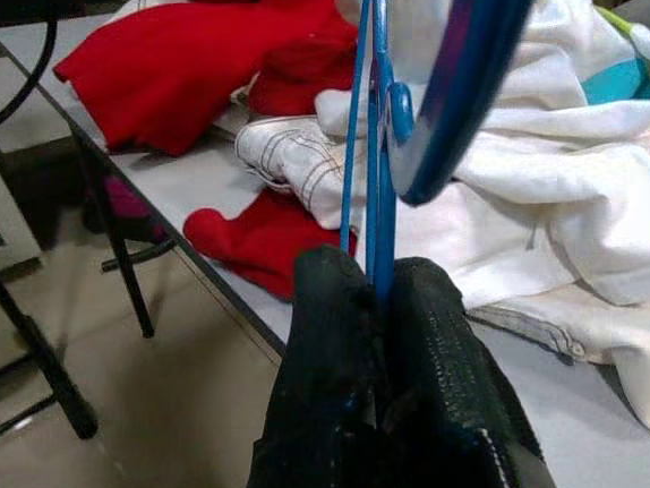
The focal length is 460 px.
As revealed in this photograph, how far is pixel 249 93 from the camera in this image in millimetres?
378

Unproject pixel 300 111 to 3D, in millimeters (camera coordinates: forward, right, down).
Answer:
(362, -20, -106)

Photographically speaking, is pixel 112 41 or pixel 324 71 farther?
pixel 112 41

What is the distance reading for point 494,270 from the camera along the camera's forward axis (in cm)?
24.2

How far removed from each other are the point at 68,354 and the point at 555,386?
3.907 ft

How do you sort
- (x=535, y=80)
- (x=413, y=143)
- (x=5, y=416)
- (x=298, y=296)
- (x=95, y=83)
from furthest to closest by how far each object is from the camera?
(x=5, y=416) > (x=95, y=83) > (x=535, y=80) > (x=298, y=296) > (x=413, y=143)

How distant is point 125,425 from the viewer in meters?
0.986

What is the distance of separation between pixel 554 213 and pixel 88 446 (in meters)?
1.036

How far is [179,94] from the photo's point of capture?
42.5 cm

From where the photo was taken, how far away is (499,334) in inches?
10.35

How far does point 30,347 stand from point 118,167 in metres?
0.808

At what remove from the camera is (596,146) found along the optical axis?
0.266 meters

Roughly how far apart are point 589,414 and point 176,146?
0.376 m

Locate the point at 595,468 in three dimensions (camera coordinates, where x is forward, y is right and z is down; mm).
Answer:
(207, 126, 105)

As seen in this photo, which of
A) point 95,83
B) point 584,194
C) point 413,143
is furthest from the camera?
point 95,83

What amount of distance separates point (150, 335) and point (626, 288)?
114.6 centimetres

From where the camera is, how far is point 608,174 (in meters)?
0.222

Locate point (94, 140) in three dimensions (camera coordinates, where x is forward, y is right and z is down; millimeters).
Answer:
(441, -224, -100)

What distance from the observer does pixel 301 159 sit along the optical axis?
28.6 centimetres

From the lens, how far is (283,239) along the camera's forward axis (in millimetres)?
272

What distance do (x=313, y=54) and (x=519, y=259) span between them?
9.76 inches

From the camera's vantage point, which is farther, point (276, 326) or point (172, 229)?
point (172, 229)
